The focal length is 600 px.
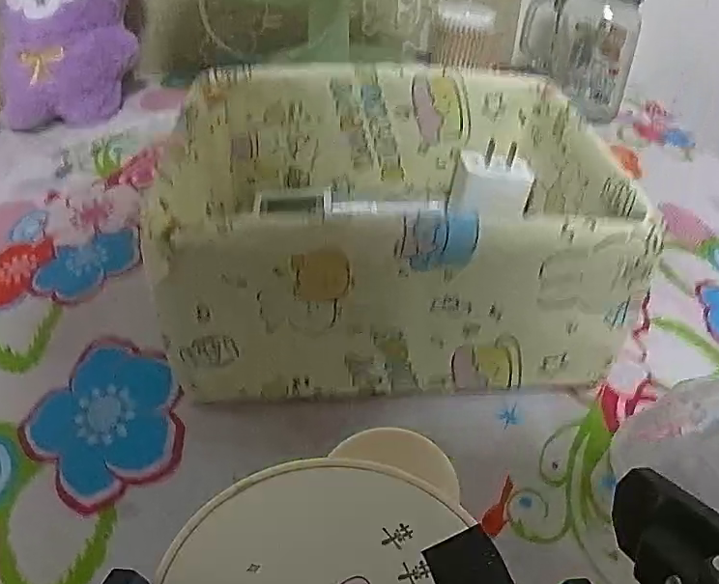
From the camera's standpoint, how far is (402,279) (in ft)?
0.688

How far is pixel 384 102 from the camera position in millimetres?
321

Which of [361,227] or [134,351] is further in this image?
[134,351]

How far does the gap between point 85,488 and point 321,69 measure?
24.0cm

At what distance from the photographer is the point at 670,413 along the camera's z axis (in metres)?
0.125

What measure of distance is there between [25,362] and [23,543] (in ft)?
0.350

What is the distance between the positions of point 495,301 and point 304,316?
0.235ft

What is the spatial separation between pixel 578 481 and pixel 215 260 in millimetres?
174

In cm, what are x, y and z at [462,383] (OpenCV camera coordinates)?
(4.5, 4.0, 25.7)

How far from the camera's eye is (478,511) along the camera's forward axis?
0.224 meters

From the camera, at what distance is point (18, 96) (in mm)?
460

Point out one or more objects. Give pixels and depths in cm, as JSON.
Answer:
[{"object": "purple plush toy", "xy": [65, 16], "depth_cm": 43.0}, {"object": "round cream case", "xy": [301, 518], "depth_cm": 11.0}]

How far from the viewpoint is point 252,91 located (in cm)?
30.9

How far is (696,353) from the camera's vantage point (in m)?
0.298

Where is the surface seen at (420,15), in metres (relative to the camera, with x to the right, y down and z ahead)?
(0.064, -0.295, 0.577)

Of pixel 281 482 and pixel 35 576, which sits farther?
pixel 35 576

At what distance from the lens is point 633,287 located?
0.225 m

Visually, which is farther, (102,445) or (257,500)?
(102,445)
